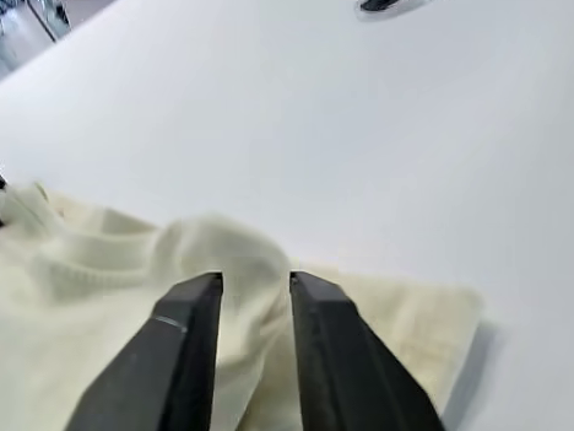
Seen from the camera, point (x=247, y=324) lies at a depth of 11 cm.
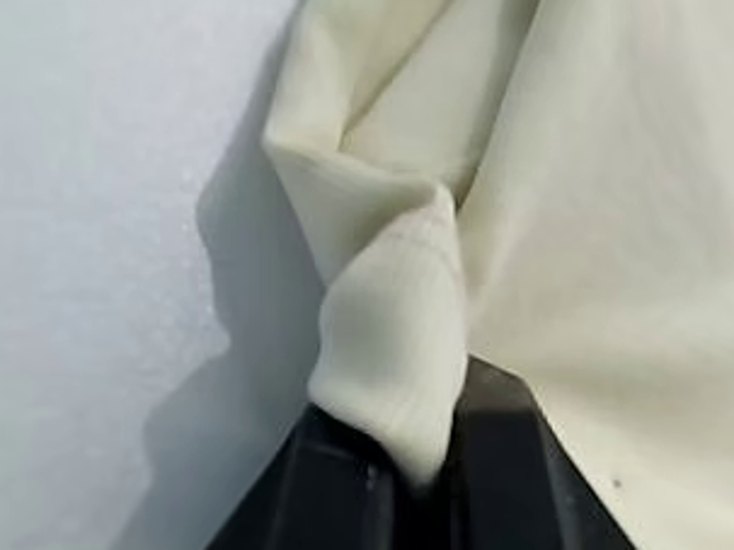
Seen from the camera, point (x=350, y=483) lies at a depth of 7 cm.
